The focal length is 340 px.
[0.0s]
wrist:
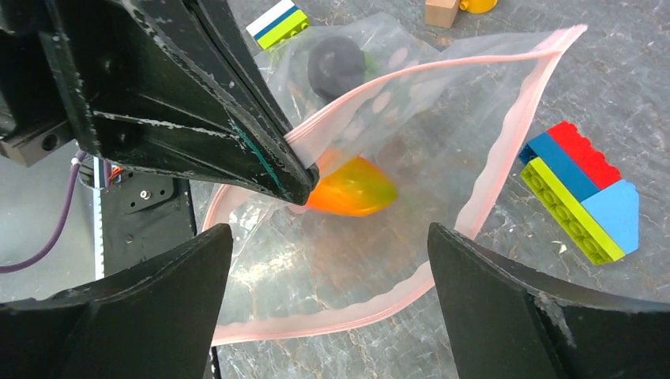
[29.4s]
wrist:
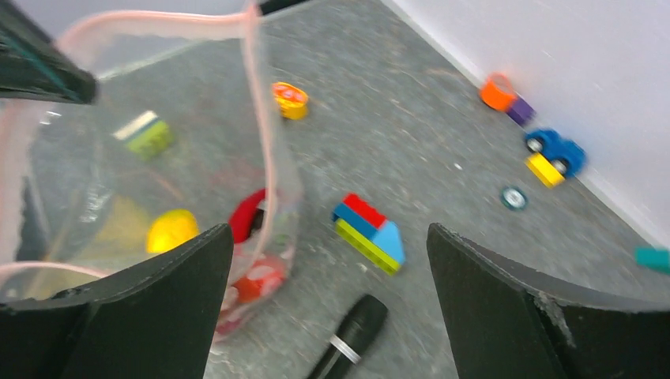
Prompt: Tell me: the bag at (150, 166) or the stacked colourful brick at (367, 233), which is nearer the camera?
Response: the stacked colourful brick

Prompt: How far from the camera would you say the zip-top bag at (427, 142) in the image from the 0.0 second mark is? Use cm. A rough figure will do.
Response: 35 cm

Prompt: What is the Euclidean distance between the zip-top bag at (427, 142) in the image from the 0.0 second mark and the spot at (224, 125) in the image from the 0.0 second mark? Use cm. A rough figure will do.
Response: 27 cm

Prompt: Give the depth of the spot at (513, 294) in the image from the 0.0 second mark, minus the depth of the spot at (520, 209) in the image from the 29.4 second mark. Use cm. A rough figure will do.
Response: -42 cm

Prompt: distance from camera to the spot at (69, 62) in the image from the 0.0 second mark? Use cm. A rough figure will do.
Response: 10 cm

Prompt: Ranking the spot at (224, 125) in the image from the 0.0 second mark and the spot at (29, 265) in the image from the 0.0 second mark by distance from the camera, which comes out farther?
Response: the spot at (29, 265) in the image from the 0.0 second mark

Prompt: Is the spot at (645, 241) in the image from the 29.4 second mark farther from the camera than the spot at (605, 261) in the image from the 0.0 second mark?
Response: yes

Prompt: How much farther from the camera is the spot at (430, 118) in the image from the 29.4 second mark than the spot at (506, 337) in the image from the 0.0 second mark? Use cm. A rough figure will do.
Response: 50 cm

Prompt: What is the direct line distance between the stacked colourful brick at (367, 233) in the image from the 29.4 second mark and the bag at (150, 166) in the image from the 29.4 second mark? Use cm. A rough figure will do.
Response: 34 cm

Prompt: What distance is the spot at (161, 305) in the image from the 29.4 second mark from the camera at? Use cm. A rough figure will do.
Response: 9 cm

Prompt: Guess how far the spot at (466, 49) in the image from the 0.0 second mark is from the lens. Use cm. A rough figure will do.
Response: 37 cm

